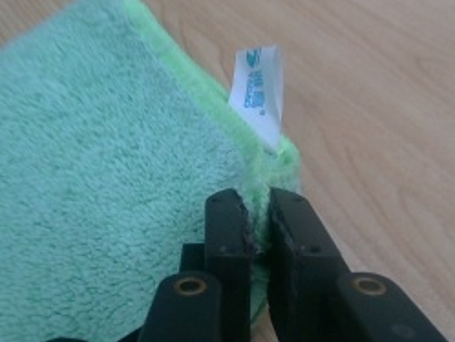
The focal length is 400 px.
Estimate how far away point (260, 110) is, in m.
0.117
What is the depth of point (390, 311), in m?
0.062
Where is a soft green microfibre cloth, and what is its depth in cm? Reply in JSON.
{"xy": [19, 198], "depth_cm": 10.6}
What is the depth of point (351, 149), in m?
0.133
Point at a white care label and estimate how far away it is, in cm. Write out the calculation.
Location: (258, 75)
Edges: (231, 97), (282, 97)
Span in the image = 282 - 231 = 51 px
Physical span: about 1.6 cm
Distance from the camera = focal length * physical span / span in the image = 400 * 1.6 / 51 = 12.5 cm
